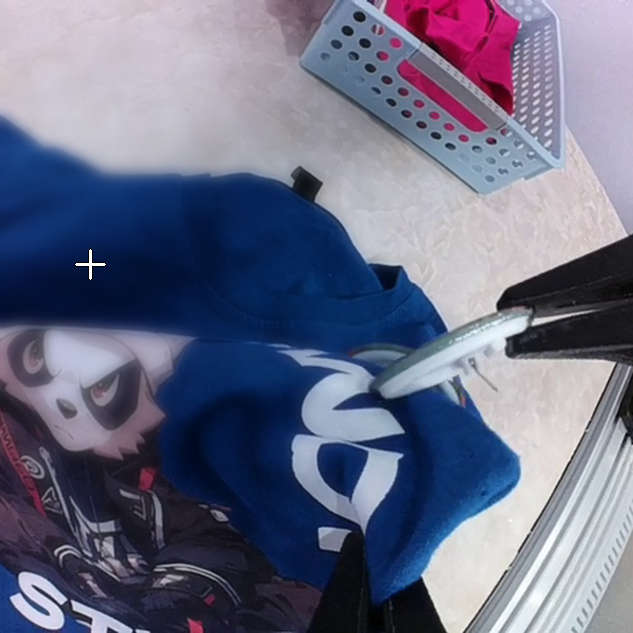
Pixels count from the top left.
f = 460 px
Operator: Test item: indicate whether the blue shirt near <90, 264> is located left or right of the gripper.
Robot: left
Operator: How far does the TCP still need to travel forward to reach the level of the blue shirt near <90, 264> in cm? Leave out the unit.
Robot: 11.1
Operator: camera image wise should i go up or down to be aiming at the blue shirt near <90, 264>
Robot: up
